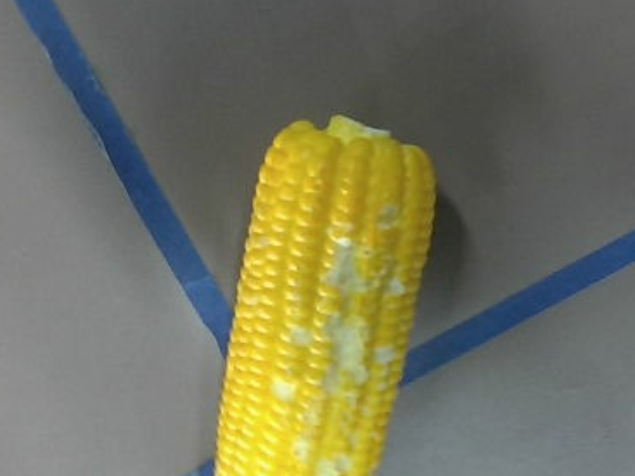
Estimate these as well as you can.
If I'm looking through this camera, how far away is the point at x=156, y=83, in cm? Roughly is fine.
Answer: 25cm
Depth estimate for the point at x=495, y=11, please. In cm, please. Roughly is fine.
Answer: 25cm
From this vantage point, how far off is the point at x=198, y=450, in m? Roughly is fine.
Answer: 0.27m
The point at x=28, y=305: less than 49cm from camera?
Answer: yes
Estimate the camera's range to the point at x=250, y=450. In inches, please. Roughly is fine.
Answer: 9in
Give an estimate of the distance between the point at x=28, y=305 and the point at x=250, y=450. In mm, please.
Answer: 89mm
